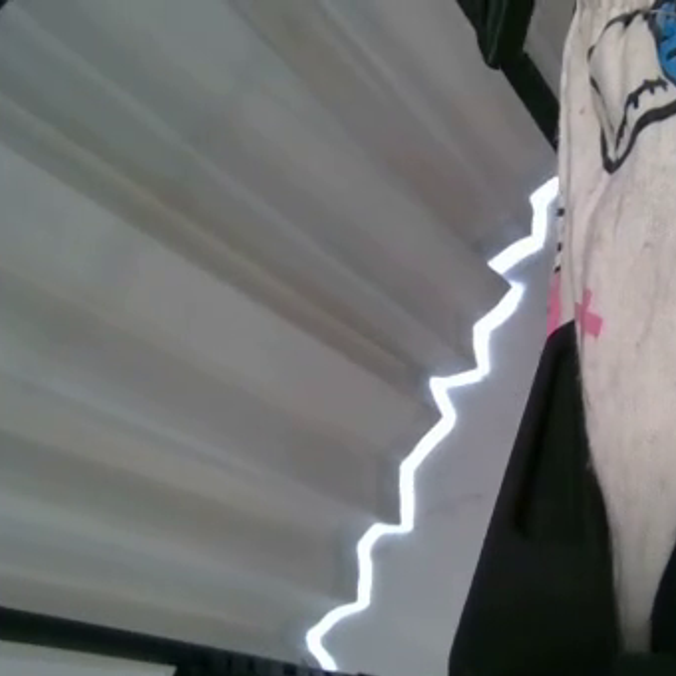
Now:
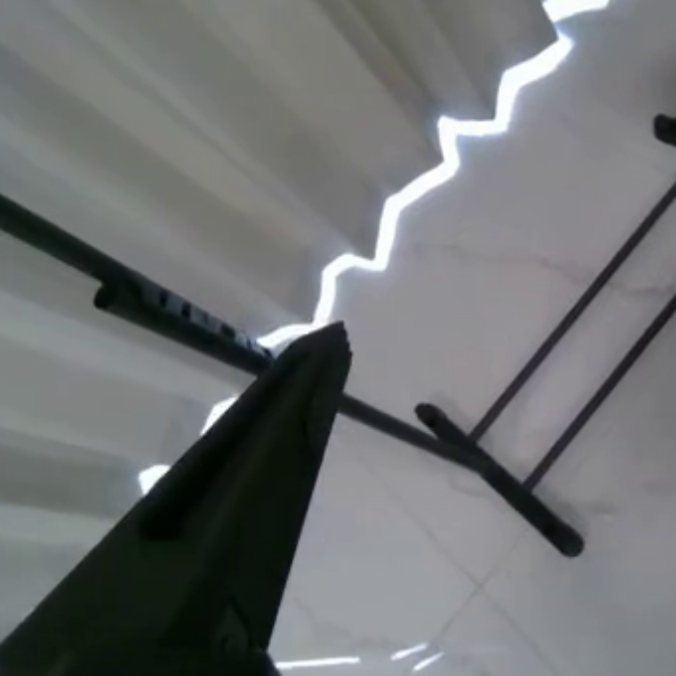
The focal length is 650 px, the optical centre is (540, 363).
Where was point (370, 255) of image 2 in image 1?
[397, 520]
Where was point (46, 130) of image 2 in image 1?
[93, 508]
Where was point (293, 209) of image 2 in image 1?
[317, 502]
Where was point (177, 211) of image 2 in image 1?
[214, 539]
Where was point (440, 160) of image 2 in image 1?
[439, 416]
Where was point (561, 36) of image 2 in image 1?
[512, 283]
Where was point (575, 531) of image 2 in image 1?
out of view
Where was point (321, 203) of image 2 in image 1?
[341, 489]
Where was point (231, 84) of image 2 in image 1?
[243, 415]
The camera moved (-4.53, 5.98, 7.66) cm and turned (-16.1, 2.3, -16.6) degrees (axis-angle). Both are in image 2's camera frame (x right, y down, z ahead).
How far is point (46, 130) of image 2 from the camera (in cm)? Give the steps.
Same point in image 1: (93, 508)
Lens distortion: too large to triangulate
Depth by eye ≈ 87.6 cm
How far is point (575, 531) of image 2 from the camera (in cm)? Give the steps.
Same point in image 1: out of view, so can't triangulate
Depth by eye ≈ 102.3 cm
